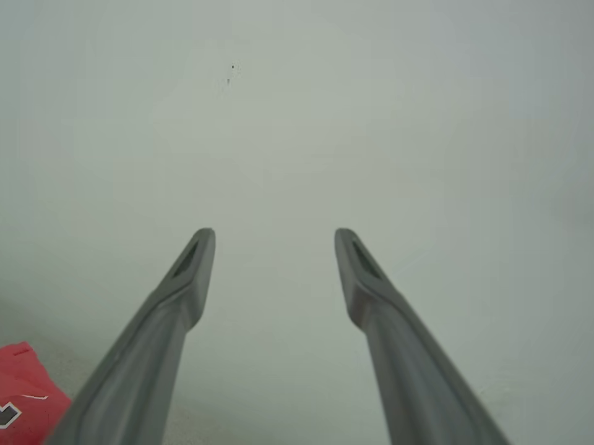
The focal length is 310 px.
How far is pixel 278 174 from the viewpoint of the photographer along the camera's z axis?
55.4cm

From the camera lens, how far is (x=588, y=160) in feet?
1.633

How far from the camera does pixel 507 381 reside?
51.6cm

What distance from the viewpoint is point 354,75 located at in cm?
53.7

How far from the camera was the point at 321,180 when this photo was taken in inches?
21.51

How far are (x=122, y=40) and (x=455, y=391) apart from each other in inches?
30.37

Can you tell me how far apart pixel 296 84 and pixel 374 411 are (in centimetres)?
60.3

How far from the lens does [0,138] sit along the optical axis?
61.8cm

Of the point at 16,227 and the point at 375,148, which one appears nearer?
the point at 375,148

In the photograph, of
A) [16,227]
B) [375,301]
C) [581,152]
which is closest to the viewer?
[375,301]

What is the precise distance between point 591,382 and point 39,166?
3.679ft

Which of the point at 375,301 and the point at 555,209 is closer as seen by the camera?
the point at 375,301

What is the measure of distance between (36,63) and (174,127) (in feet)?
1.245

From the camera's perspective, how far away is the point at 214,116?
1.856 feet

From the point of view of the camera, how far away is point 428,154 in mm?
527

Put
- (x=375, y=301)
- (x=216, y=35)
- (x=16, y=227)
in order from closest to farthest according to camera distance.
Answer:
(x=375, y=301) → (x=216, y=35) → (x=16, y=227)

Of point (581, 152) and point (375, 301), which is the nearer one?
point (375, 301)

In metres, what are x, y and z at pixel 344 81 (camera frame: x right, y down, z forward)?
(0.083, -0.250, 0.540)

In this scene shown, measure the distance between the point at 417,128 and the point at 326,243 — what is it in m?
0.250

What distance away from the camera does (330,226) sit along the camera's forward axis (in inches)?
21.34

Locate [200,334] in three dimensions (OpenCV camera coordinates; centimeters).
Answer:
(-18.7, 21.7, 57.0)

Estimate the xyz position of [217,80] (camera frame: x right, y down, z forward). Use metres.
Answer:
(-0.152, -0.275, 0.564)

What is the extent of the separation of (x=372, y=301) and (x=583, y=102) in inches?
25.21
